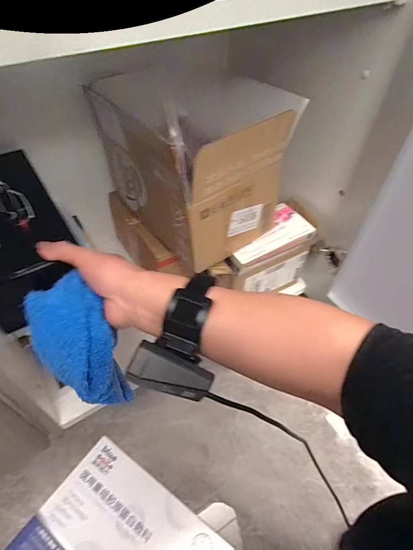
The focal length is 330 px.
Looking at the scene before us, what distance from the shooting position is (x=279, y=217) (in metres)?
0.53

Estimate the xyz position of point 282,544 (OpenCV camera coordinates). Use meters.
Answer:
(0.117, 0.415, 0.512)

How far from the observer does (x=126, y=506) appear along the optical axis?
32.9 centimetres

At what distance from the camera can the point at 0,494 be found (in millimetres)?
530

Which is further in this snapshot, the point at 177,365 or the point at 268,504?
the point at 268,504

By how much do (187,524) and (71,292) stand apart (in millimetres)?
246

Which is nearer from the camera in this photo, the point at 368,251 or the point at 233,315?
the point at 233,315

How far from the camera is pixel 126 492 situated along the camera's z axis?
1.103 ft

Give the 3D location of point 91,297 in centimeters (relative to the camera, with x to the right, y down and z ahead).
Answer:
(-10.9, 2.1, 31.6)

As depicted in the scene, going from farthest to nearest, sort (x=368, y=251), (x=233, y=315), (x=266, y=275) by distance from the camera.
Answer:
1. (x=266, y=275)
2. (x=368, y=251)
3. (x=233, y=315)

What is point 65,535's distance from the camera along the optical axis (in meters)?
0.31

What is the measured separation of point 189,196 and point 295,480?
0.50 metres

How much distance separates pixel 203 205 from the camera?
1.266ft

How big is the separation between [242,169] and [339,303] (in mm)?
301

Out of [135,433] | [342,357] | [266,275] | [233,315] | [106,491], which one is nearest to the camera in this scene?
[342,357]

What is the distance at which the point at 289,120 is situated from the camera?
1.247 feet

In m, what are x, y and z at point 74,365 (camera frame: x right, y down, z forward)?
(-0.125, 0.086, 0.316)

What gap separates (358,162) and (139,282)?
31.9 cm

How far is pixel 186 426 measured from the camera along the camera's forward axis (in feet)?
2.01

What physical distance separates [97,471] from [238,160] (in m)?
0.37

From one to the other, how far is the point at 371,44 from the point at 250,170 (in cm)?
17.9

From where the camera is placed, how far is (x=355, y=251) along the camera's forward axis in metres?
0.48

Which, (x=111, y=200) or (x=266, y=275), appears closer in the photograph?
(x=266, y=275)
